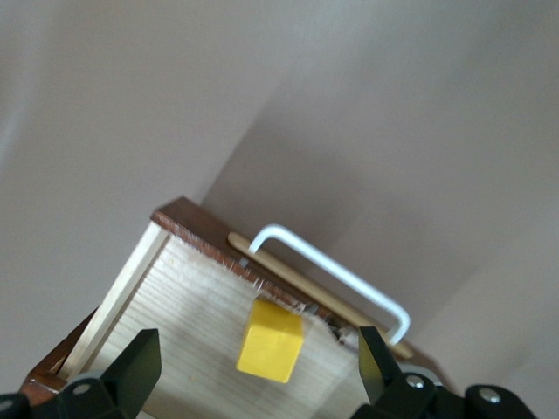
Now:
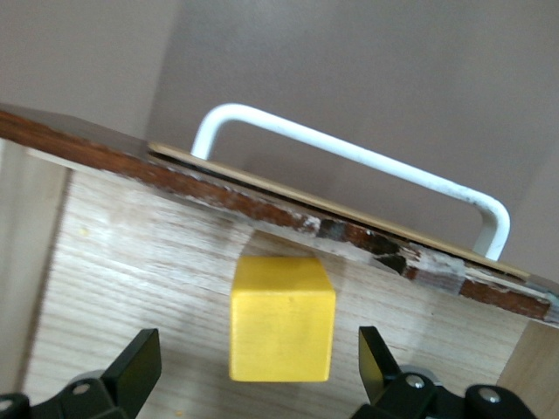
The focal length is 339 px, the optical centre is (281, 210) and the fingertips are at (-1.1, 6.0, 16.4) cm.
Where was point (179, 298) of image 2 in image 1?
[213, 312]
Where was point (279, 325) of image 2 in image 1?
[269, 347]
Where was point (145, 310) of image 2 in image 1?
[191, 314]
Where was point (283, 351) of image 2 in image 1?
[267, 361]
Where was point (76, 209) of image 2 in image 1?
[171, 248]
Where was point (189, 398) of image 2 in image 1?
[201, 371]
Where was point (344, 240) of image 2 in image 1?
[316, 314]
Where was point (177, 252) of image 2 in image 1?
[220, 287]
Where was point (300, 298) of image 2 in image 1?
[284, 336]
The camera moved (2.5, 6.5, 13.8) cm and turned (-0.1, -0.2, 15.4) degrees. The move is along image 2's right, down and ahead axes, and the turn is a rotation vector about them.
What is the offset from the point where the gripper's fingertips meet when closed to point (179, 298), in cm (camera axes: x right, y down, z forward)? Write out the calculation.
Same point in image 1: (213, 312)
Lens distortion: small
Corrected for the turn = (213, 312) rotated by (0.1, 0.2, -15.4) degrees = (244, 326)
Disparity in x = 244 - 179 = 65 px
Pixels from centre = 244 - 281 = -37 px
Depth = (focal length * move right - pixels from centre * move ahead) / disparity = (339 * 2.5 - (-37) * 13.8) / 65 = (847.5 - (-510.6)) / 65 = 1358.1 / 65 = 20.9 cm
Right of the camera = (x - centre x) * depth / focal length = (179 - 281) * 20.9 / 339 = -6.3 cm
Down from the camera = (y - centre y) * depth / focal length = (298 - 210) * 20.9 / 339 = 5.4 cm
Offset = (right, down, depth) - fingertips = (-6.3, 5.4, 20.9) - (-1.1, 6.0, 16.4) = (-5.2, -0.6, 4.5) cm
Would closing now pinch that exact spot? no
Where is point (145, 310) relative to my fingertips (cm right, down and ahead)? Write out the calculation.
Same point in image 1: (191, 314)
Lens distortion: small
Corrected for the turn = (191, 314) rotated by (0.1, 0.2, -15.4) degrees = (223, 333)
Disparity in x = 223 - 145 = 78 px
Pixels from centre = 223 - 281 = -58 px
Depth = (focal length * move right - pixels from centre * move ahead) / disparity = (339 * 2.5 - (-58) * 13.8) / 78 = (847.5 - (-800.4)) / 78 = 1647.9 / 78 = 21.1 cm
Right of the camera = (x - centre x) * depth / focal length = (145 - 281) * 21.1 / 339 = -8.5 cm
Down from the camera = (y - centre y) * depth / focal length = (310 - 210) * 21.1 / 339 = 6.2 cm
Offset = (right, down, depth) - fingertips = (-8.5, 6.2, 21.1) - (-1.1, 6.0, 16.4) = (-7.4, 0.2, 4.7) cm
Would closing now pinch that exact spot? no
